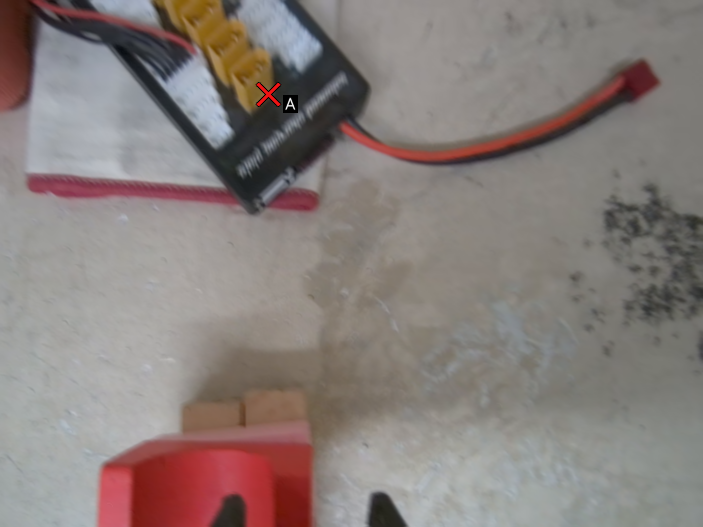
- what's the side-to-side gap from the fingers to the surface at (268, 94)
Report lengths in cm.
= 1.2 to the left
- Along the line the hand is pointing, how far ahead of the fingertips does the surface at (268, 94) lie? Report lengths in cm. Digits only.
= 10.7
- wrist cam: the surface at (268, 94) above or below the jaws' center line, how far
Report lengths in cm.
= 9.2 up
